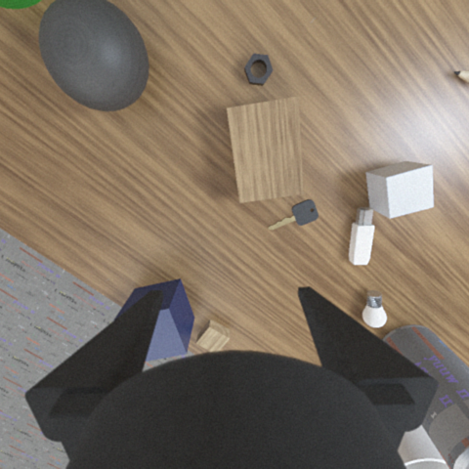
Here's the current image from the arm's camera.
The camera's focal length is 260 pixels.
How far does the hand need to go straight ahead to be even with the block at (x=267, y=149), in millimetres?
Roughly 117mm.
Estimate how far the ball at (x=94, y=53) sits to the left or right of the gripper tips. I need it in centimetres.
Left 7.9cm.
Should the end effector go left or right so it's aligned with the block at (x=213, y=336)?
Left.
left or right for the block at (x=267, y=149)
Right.
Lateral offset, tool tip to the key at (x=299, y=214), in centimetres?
Right 6.7cm.
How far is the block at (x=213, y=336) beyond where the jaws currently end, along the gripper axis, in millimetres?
Roughly 122mm.
